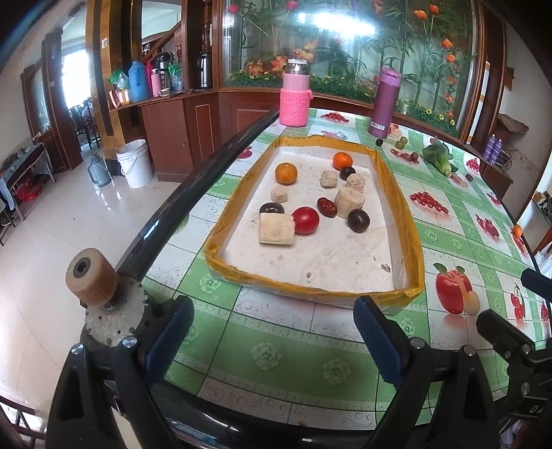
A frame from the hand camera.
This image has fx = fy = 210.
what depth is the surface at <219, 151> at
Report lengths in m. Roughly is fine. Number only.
0.39
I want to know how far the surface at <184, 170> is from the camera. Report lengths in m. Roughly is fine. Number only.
1.51
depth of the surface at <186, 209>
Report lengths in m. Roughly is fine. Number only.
0.25
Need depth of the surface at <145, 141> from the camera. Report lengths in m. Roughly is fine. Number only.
1.47
